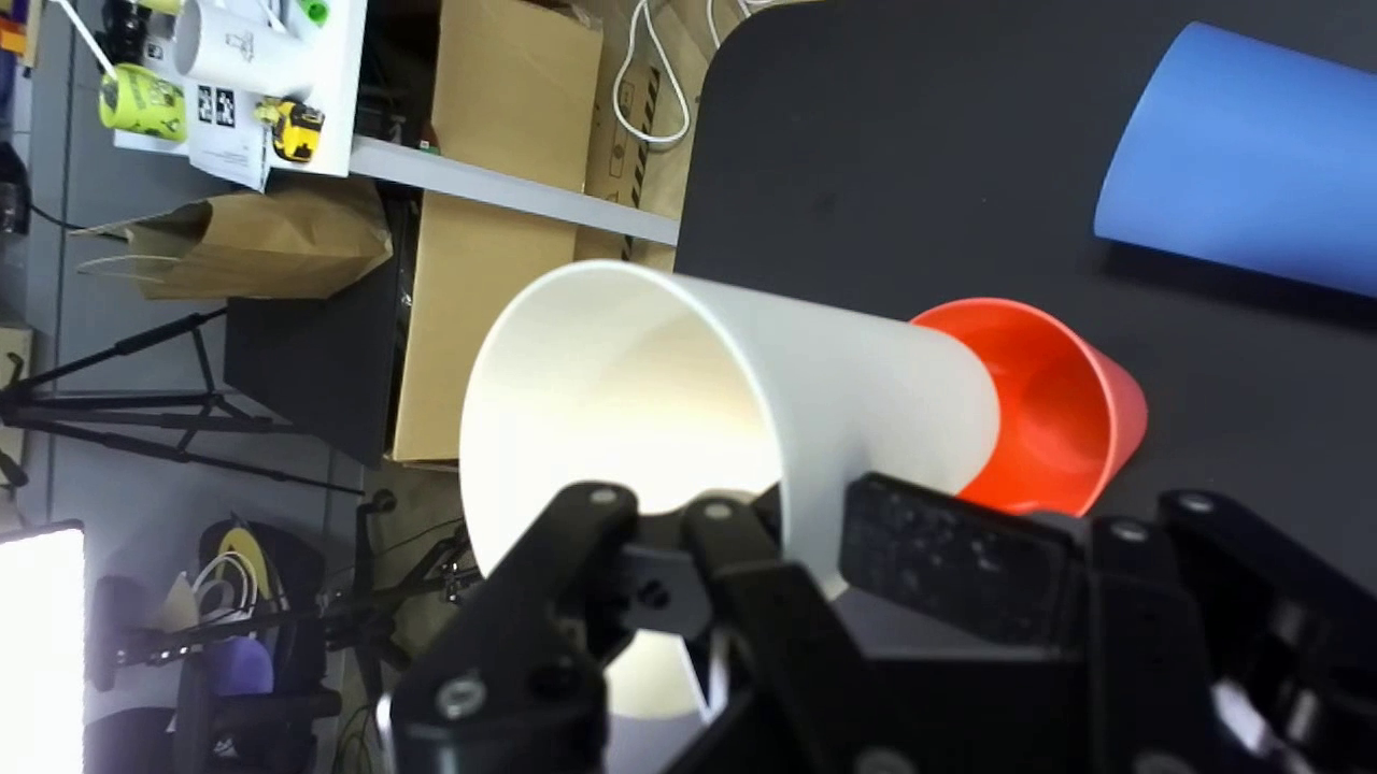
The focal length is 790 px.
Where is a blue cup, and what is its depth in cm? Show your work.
Location: (1248, 173)
Edges: (1233, 266), (1281, 47)
Size in pixels = √((1281 - 1233)² + (266 - 47)²) = 224 px
Actual size ≈ 8.1 cm
Depth = focal length × actual size / size in pixels = 790 × 8.1 / 224 = 28.6 cm
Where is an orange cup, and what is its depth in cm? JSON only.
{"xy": [1076, 430], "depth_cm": 37.7}
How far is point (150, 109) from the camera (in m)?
1.149
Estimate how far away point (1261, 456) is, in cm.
34.7
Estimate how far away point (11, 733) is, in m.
0.839
